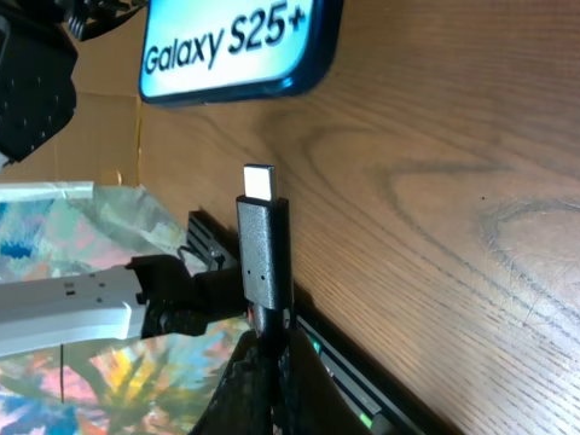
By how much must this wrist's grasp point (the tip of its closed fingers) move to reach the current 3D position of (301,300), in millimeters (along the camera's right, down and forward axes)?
(19, 59, 351)

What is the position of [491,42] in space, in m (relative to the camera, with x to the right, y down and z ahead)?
(0.132, -0.115, 0.266)

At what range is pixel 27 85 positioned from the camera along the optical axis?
8.33 inches

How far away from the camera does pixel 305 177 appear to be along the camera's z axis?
0.42 metres

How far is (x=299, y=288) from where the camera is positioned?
0.45 meters

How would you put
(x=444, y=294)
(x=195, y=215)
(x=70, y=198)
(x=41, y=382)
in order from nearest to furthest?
(x=444, y=294)
(x=195, y=215)
(x=70, y=198)
(x=41, y=382)

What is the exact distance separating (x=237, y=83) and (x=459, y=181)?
0.24 meters

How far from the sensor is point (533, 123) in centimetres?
25.0

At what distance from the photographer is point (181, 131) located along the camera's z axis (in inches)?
26.82

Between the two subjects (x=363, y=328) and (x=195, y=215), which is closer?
(x=363, y=328)

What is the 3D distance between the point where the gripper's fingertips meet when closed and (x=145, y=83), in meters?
0.09

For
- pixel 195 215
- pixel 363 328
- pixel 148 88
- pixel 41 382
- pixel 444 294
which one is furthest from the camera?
pixel 41 382

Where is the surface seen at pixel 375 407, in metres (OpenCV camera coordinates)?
(0.074, 0.167, 0.350)

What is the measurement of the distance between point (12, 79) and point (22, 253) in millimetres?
797

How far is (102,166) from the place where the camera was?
0.86 meters

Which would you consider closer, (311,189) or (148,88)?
(148,88)

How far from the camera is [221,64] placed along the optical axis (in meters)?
0.09

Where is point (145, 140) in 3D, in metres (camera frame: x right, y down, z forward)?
(-0.321, -0.171, 0.850)

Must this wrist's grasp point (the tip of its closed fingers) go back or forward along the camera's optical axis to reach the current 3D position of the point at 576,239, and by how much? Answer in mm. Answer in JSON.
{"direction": "forward", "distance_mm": 142}

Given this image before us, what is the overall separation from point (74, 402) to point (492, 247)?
1.23 metres

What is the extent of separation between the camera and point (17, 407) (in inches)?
38.89

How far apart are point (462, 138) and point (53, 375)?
3.790 feet

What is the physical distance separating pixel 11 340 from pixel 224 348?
3.567ft

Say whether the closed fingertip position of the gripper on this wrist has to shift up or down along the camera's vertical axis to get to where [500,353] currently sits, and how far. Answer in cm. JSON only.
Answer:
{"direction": "down", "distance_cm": 5.8}

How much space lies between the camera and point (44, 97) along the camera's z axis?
0.22 m

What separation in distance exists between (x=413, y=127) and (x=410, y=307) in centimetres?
14.6

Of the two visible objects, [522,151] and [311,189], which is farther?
[311,189]
